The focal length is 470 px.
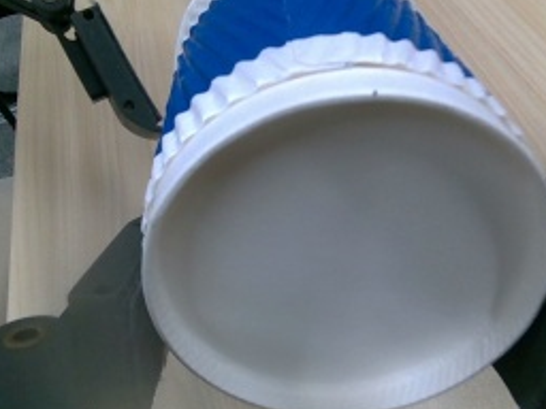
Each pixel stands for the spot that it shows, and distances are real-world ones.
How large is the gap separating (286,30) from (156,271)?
0.134 feet

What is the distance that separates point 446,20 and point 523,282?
0.264m

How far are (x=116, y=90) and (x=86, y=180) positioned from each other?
0.455ft

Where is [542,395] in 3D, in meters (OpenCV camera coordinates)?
(0.044, 0.031, 0.074)

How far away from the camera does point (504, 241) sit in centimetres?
7.0

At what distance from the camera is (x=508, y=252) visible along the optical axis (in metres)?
0.071

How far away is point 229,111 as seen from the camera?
0.199ft

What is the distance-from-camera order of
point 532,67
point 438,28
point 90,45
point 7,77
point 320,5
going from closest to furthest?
point 320,5 → point 90,45 → point 532,67 → point 438,28 → point 7,77

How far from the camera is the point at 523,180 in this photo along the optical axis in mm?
64

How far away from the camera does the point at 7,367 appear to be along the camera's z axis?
5.9 cm

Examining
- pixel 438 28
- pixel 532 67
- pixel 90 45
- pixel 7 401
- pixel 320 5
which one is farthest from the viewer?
pixel 438 28

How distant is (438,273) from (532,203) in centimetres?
1.7

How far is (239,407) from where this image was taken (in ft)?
0.589

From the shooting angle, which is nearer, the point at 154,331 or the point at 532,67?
the point at 154,331

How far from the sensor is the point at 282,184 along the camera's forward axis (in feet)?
0.212

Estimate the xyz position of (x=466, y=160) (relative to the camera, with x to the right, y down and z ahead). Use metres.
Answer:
(0.026, -0.006, 0.063)

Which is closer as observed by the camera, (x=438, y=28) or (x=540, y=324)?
(x=540, y=324)

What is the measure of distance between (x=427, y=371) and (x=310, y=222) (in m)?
0.036

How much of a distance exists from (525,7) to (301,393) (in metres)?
0.301

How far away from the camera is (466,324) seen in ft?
0.252

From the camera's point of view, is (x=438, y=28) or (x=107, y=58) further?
(x=438, y=28)

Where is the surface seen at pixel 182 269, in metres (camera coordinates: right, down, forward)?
(-0.014, 0.010, 0.070)

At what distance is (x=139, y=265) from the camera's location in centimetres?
7.8
